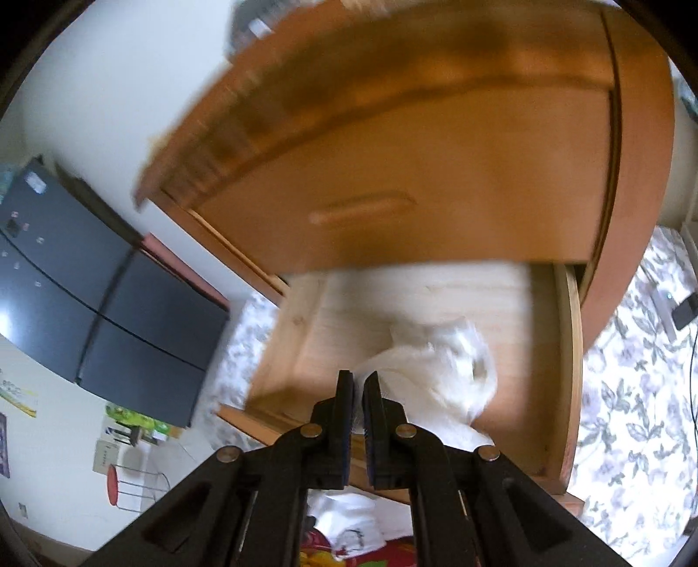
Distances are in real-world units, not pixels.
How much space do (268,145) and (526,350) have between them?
30.6 cm

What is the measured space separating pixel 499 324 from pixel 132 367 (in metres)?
1.624

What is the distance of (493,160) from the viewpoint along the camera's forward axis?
124 millimetres

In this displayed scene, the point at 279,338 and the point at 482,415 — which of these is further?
the point at 279,338

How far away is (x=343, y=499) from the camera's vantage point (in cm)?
24.9

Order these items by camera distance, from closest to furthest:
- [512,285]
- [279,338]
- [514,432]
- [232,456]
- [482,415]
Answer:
[232,456]
[514,432]
[482,415]
[512,285]
[279,338]

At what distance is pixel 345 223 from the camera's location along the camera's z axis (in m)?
0.218

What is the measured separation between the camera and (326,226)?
0.229 metres

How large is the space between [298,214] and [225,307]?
5.554 feet

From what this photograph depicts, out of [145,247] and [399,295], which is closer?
[399,295]

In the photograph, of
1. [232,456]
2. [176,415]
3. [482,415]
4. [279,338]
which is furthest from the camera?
[176,415]

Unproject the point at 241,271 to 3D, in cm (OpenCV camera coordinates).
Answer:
(-15.7, -5.0, 34.6)

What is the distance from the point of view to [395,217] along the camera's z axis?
196mm

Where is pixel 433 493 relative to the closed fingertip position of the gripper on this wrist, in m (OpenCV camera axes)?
(0.018, 0.008, -0.079)

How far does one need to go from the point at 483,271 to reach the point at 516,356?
12.0 cm

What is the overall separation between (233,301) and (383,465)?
6.302ft

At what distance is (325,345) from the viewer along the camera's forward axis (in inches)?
14.91

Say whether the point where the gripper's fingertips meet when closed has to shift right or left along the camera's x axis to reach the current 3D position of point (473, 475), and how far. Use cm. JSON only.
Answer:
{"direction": "right", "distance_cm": 3.3}

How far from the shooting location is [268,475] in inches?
2.22

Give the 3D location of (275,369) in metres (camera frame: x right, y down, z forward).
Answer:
(-0.107, 0.085, 0.348)

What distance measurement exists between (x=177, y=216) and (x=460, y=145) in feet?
1.004

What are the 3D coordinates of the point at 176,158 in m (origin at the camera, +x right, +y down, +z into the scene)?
(-0.136, -0.114, 0.148)

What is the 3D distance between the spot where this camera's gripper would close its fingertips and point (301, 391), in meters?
0.255

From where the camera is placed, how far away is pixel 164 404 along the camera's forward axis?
48.10 inches

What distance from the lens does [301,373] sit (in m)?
0.375

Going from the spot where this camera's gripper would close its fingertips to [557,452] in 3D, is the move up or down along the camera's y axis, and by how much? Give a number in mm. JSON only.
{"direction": "down", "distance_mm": 89}

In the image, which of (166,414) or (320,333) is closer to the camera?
(320,333)
